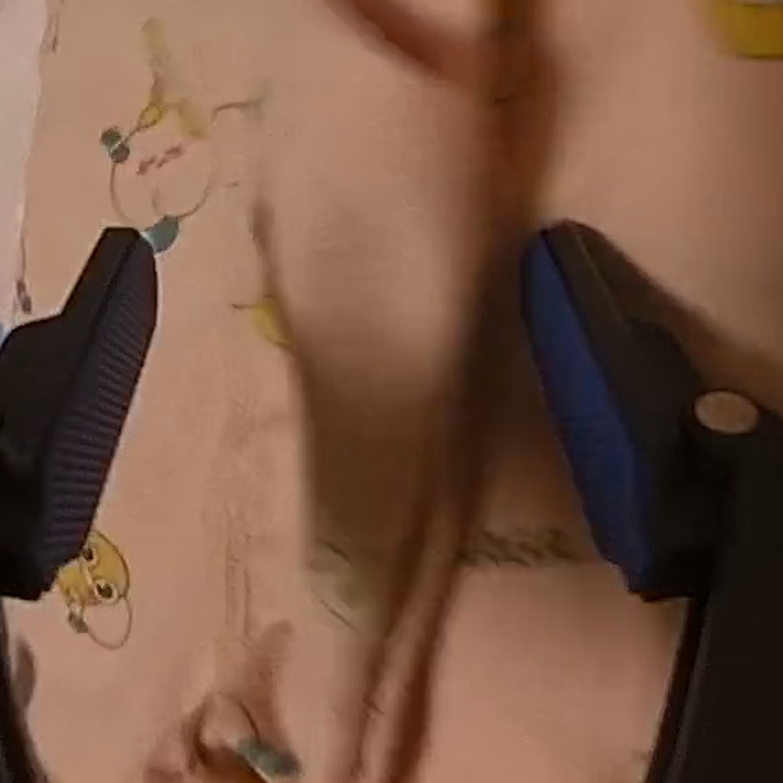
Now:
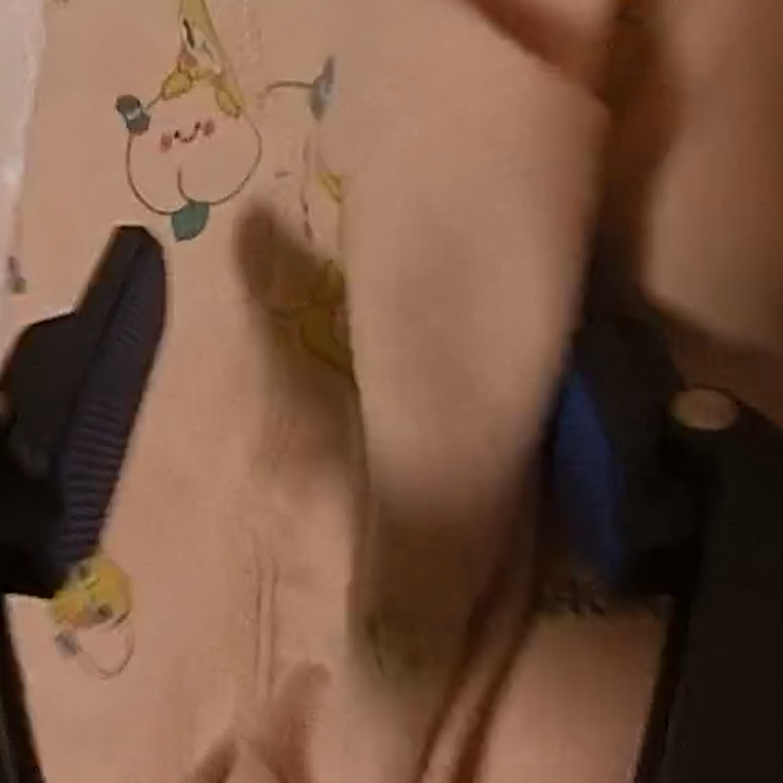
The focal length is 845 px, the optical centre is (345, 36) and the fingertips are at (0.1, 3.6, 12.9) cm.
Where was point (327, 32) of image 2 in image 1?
[262, 60]
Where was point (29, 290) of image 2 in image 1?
[32, 310]
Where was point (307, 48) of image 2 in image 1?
[247, 75]
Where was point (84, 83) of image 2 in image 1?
[73, 121]
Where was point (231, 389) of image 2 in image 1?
[202, 382]
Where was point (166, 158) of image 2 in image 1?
[144, 182]
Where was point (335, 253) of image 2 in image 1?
[276, 251]
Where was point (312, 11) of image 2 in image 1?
[249, 43]
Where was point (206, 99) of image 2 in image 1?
[174, 127]
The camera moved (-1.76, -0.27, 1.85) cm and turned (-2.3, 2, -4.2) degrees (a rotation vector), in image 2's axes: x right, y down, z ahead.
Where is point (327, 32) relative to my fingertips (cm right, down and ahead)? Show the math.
Same point in image 1: (262, 60)
Lens distortion: small
With the camera's turn undone = (262, 60) rotated by (2.3, -2, 4.2) degrees = (232, 19)
Disparity in x = 232 - 327 = -95 px
Pixels from centre = 232 - 345 = -113 px
Depth = (focal length * move right - pixels from centre * move ahead) / disparity = (845 * (-1.76) - (-113) * 1.85) / (-95) = (-1487.2 - (-209.05)) / (-95) = -1278.15 / (-95) = 13.5 cm
Right of the camera = (x - centre x) * depth / focal length = (327 - 345) * 13.5 / 845 = -0.3 cm
Down from the camera = (y - centre y) * depth / focal length = (32 - 36) * 13.5 / 845 = -0.1 cm
Offset = (right, down, depth) - fingertips = (-0.3, -0.1, 13.5) - (0.1, 3.6, 12.9) = (-0.4, -3.7, 0.6) cm
Between the fingers? no
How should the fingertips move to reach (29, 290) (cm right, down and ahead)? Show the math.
Same point in image 1: (32, 310)
Lens distortion: too large to triangulate
Estimated depth: about 17.5 cm
Right of the camera: about -7.1 cm
Down from the camera: about 5.7 cm
Offset = (right, down, depth) - fingertips = (-7.1, 5.7, 17.5) - (0.1, 3.6, 12.9) = (-7.2, 2.1, 4.6) cm
Between the fingers? no
